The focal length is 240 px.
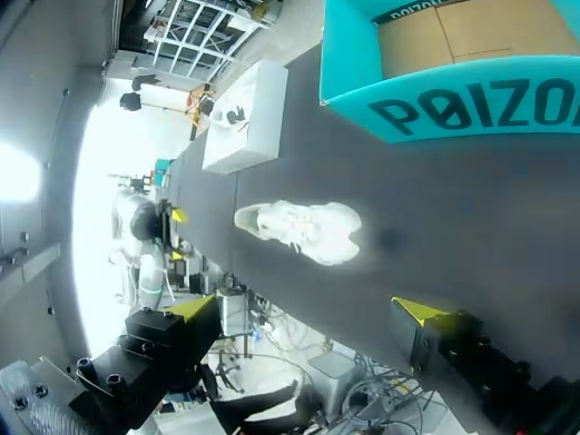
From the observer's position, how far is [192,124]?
4577 mm

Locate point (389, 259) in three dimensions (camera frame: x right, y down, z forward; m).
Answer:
(0.154, 0.067, 0.342)

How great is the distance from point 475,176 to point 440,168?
56 mm

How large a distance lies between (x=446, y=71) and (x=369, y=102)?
10.3cm

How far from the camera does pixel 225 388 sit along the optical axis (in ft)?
9.607

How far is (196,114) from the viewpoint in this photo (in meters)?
4.566

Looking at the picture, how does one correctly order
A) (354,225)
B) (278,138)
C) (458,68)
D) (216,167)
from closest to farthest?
(458,68) < (354,225) < (278,138) < (216,167)

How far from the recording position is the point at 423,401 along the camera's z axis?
26.07 inches

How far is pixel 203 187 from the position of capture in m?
1.169

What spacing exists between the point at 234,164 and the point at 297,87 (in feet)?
0.988

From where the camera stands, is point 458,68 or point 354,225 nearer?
point 458,68

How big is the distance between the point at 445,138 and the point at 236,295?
2128 millimetres

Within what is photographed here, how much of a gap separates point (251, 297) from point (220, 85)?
393.3 cm

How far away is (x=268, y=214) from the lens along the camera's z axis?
1.428ft

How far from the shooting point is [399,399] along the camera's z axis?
77.1 cm

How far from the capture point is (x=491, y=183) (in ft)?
0.711

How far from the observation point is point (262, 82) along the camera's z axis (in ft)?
1.847

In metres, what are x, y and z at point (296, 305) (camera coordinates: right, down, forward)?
(0.013, 0.202, 0.516)

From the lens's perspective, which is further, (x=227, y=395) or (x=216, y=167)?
(x=227, y=395)

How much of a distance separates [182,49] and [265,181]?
509.8cm

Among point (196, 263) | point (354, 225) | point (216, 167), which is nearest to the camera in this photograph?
point (354, 225)

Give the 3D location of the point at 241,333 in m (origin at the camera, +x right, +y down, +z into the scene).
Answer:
(-0.504, 1.148, 2.113)

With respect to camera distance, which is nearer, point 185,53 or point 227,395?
point 227,395
